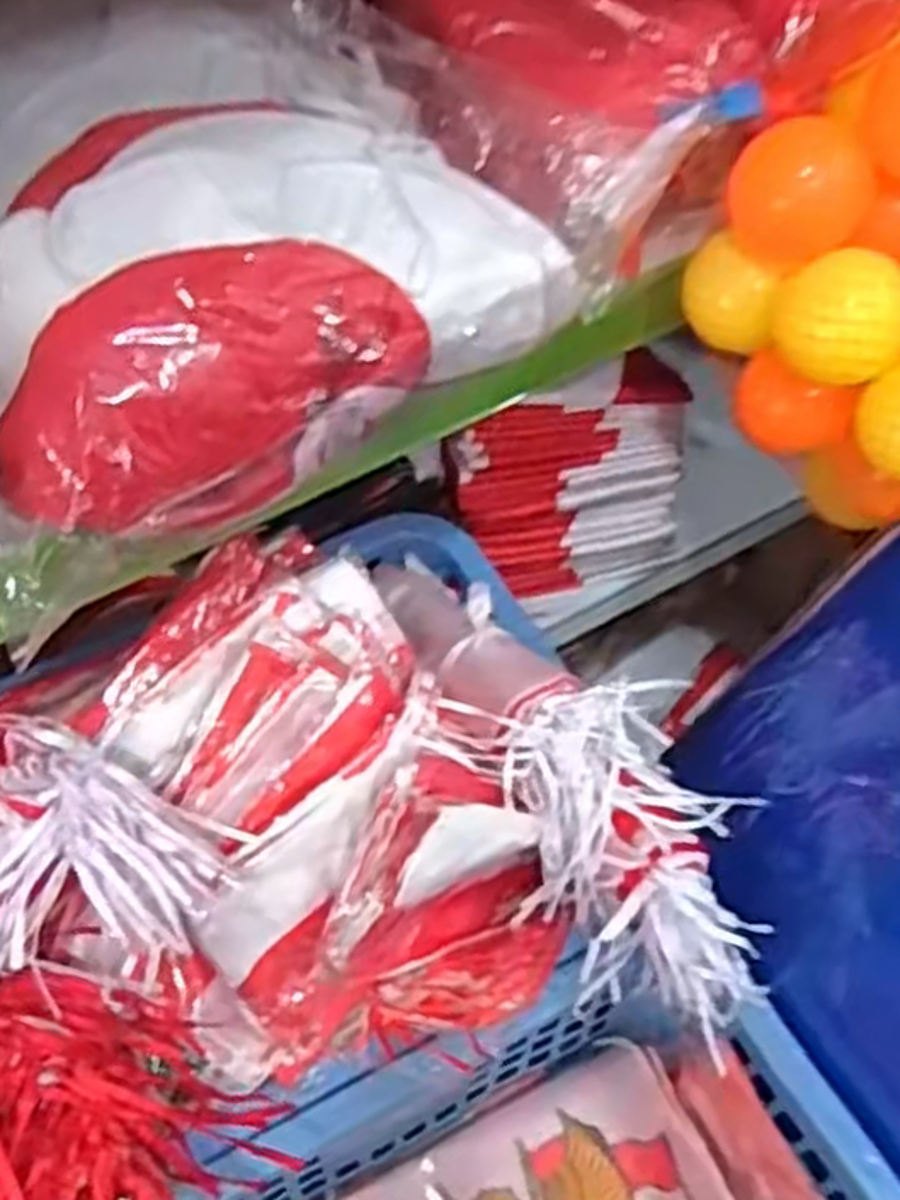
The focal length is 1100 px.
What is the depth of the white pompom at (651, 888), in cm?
61.1
